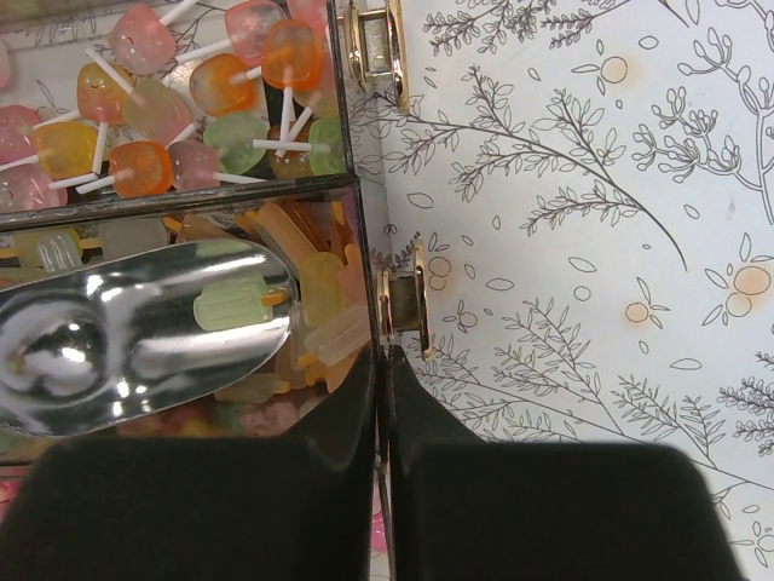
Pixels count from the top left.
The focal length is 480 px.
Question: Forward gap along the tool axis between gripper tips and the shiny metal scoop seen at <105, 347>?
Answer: 10 mm

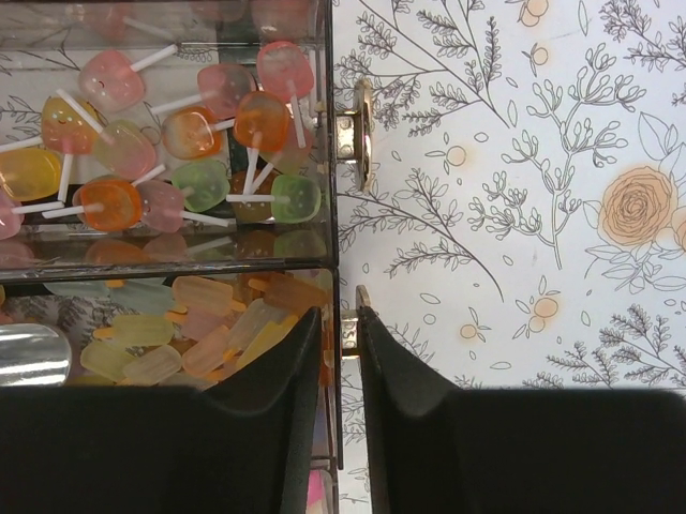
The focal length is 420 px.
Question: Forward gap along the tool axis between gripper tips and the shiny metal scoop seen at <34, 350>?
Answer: 11 mm

